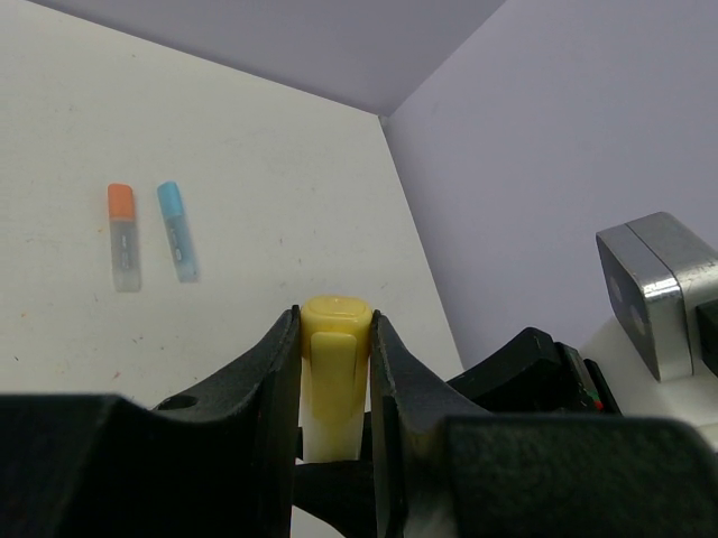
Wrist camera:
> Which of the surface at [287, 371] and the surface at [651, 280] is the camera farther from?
surface at [651, 280]
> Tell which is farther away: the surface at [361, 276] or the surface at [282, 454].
surface at [361, 276]
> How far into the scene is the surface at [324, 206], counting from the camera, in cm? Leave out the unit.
66.7
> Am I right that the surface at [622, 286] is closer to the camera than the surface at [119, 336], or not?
yes
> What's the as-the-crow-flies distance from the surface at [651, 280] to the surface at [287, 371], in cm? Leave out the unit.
10.5
